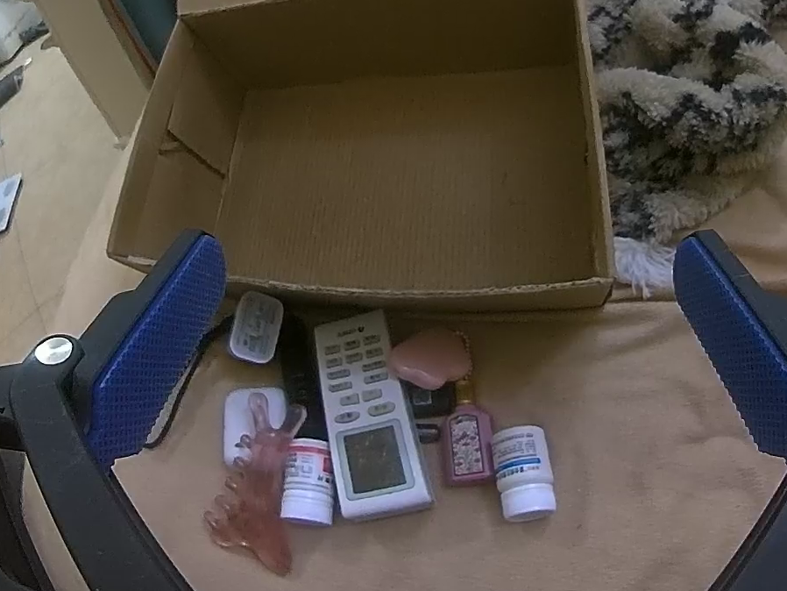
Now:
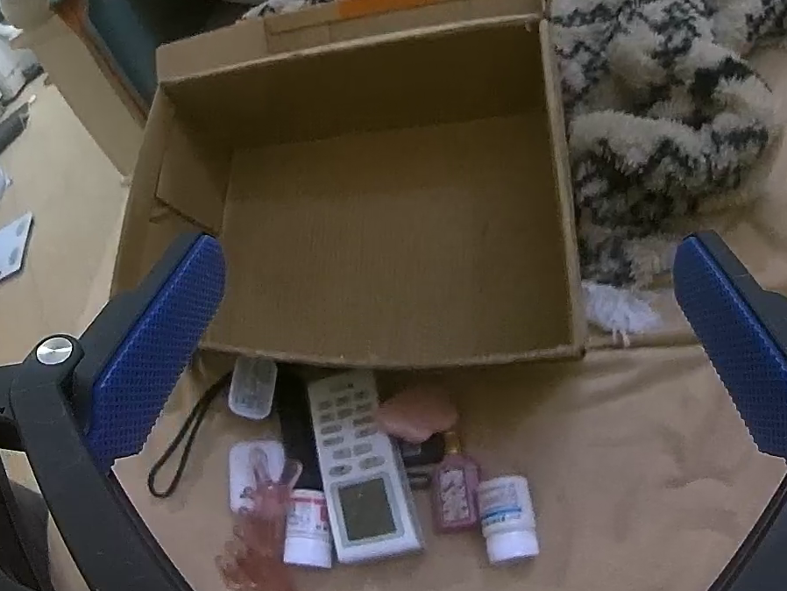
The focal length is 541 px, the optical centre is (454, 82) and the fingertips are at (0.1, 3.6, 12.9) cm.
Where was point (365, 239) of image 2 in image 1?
[381, 181]
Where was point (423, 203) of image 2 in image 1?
[443, 148]
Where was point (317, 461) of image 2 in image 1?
[322, 407]
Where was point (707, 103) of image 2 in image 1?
[728, 64]
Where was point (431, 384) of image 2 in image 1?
[445, 330]
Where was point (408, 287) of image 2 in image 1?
[424, 230]
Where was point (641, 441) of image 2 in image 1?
[660, 394]
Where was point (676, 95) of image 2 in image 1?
[697, 57]
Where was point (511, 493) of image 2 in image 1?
[529, 443]
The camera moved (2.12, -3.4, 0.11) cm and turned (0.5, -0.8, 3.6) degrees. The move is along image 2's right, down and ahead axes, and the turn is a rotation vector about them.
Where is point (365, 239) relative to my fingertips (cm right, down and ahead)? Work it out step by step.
Match in image 1: (381, 181)
Lens distortion: too large to triangulate
Depth by eye ≈ 36.6 cm
Right of the camera ≈ -6.2 cm
Down from the camera ≈ 11.0 cm
Offset = (right, down, depth) - fingertips = (-6.2, 11.0, 36.6) - (0.1, 3.6, 12.9) = (-6.3, 7.4, 23.7) cm
Between the fingers? no
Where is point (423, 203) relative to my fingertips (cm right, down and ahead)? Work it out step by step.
Match in image 1: (443, 148)
Lens distortion: small
Corrected for the turn = (443, 148) rotated by (-0.5, 0.8, -3.6) degrees = (455, 153)
Parallax in y = 153 - 203 = -50 px
Pixels from centre = 153 - 82 = 71 px
Depth = (focal length · move down - pixels from centre · move ahead) / parallax = (541 · (-3.4) - 71 · 0.11) / (-50) = (-1839.4 - 7.81) / (-50) = -1847.21 / (-50) = 36.9 cm
Right of the camera = (x - centre x) · depth / focal length = (423 - 454) · 36.9 / 541 = -2.1 cm
Down from the camera = (y - centre y) · depth / focal length = (203 - 82) · 36.9 / 541 = 8.3 cm
Offset = (right, down, depth) - fingertips = (-2.1, 8.3, 36.9) - (0.1, 3.6, 12.9) = (-2.2, 4.7, 24.0) cm
Between the fingers? no
